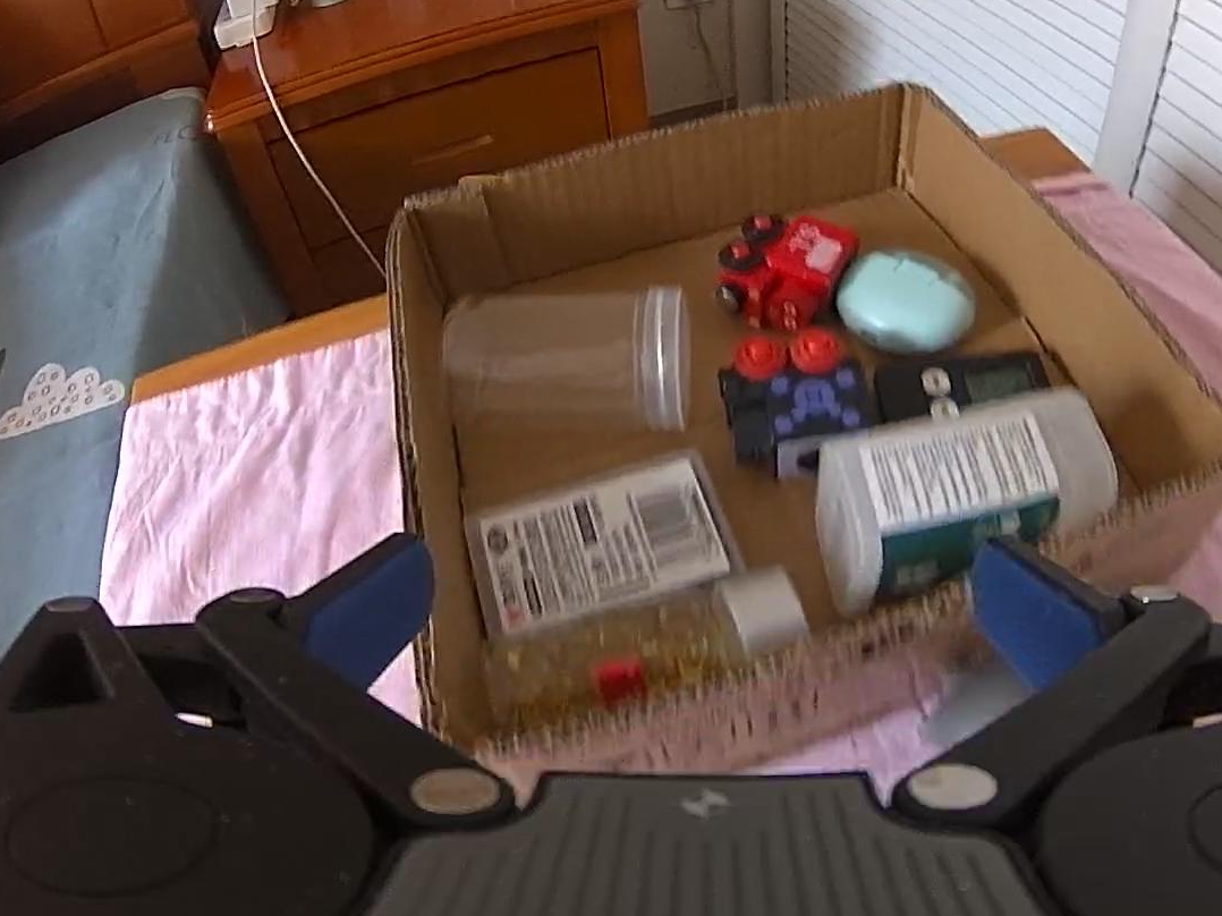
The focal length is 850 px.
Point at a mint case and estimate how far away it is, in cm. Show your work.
Location: (907, 296)
Endpoints: (835, 298), (976, 307)
Size in pixels = √((976 - 835)² + (307 - 298)²) = 141 px
Real size ≈ 5.8 cm
Depth = focal length · real size / size in pixels = 850 · 5.8 / 141 = 35.0 cm
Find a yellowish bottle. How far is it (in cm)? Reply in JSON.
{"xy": [635, 653], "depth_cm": 22.1}
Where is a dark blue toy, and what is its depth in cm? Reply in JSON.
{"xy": [799, 404], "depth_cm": 29.1}
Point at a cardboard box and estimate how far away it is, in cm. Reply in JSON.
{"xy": [941, 171], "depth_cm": 38.8}
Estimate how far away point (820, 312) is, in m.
0.353
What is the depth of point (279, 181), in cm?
82.1
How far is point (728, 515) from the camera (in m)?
0.298
